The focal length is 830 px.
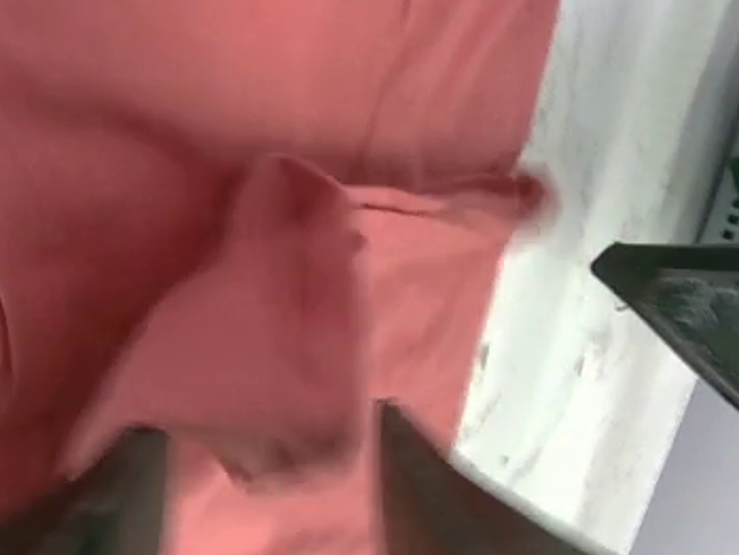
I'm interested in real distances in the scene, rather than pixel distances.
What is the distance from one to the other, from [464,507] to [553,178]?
314mm

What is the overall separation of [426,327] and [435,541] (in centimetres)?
21.6

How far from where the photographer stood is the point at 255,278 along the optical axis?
0.21 meters

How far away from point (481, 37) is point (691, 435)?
0.62m

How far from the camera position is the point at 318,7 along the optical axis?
22.7cm

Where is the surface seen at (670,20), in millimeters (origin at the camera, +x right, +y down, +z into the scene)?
(147, -127, 432)

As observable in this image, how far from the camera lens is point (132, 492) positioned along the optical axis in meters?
0.10

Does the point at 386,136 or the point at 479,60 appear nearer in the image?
the point at 386,136

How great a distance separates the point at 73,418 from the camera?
196 mm

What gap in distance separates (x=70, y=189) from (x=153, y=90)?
31 mm

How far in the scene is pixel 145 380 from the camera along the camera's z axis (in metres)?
0.19

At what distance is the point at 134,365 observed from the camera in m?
0.19

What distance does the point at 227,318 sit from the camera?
0.659ft

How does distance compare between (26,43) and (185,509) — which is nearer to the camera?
(26,43)

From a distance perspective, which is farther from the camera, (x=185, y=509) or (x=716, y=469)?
(x=716, y=469)

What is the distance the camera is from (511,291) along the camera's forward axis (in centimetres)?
39.9

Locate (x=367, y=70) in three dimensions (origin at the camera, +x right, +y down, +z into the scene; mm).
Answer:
(-1, -61, 249)
